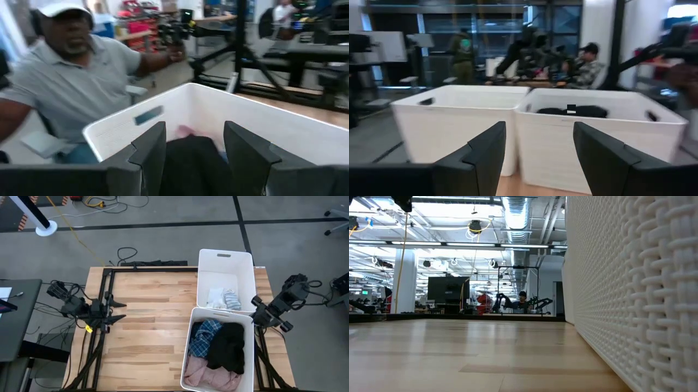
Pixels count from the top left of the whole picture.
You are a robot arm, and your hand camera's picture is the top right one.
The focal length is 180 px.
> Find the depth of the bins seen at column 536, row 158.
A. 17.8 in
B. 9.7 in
A
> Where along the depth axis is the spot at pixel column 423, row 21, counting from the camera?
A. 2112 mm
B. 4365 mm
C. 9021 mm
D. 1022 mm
B
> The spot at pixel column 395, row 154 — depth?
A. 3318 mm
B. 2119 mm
B
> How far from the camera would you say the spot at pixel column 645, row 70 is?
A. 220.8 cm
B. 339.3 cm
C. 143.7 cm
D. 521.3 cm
B
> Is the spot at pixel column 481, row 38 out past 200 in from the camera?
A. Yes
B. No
B
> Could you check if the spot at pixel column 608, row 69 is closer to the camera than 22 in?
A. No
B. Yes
A
